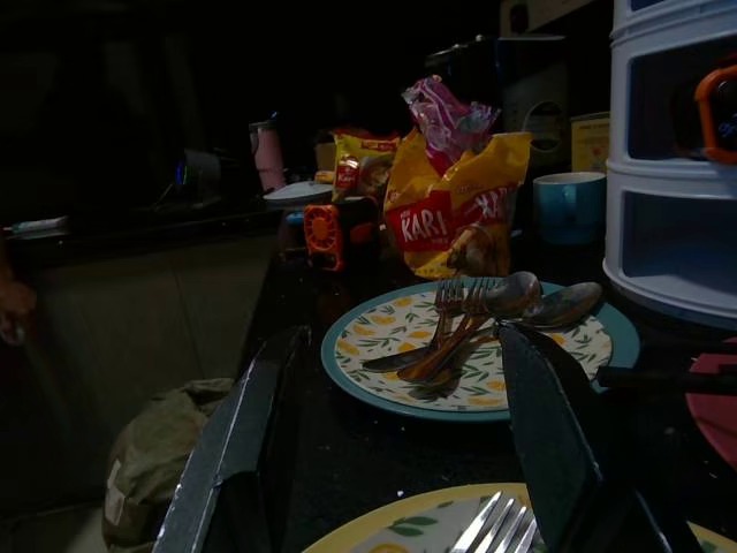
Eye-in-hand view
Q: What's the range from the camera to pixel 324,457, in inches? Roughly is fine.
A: Somewhere near 10 in.
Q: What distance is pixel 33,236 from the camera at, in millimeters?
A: 968 mm, roughly.
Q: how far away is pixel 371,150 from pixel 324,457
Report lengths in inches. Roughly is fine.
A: ~20 in
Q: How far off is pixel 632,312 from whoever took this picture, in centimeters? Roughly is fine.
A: 38 cm or so.
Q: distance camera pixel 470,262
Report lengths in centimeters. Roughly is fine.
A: I'd say 46 cm.
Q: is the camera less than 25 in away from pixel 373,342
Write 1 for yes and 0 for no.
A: 1
